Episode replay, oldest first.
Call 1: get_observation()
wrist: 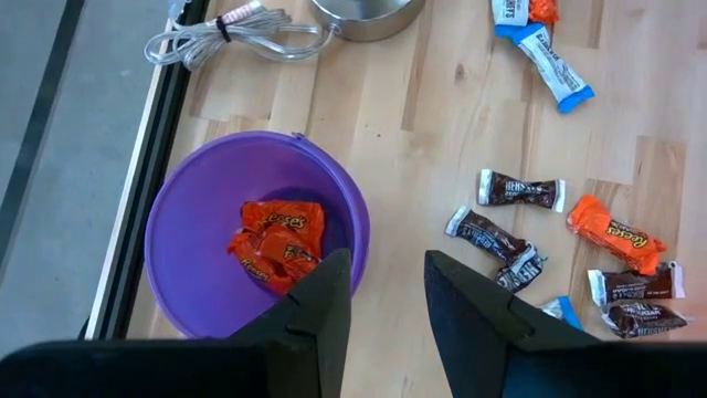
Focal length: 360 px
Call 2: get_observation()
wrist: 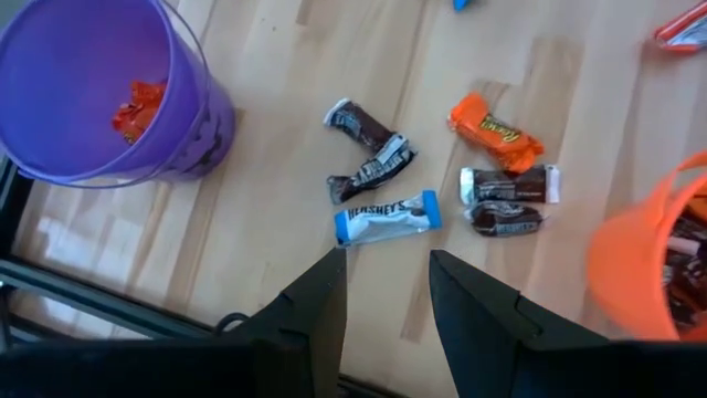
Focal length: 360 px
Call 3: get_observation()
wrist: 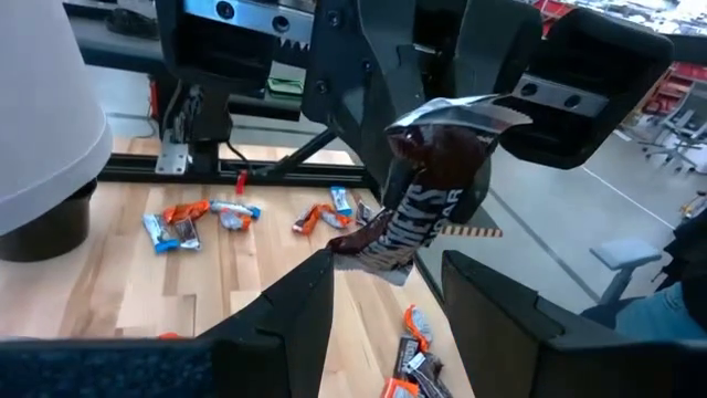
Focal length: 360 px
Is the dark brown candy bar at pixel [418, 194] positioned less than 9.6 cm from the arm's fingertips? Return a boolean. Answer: True
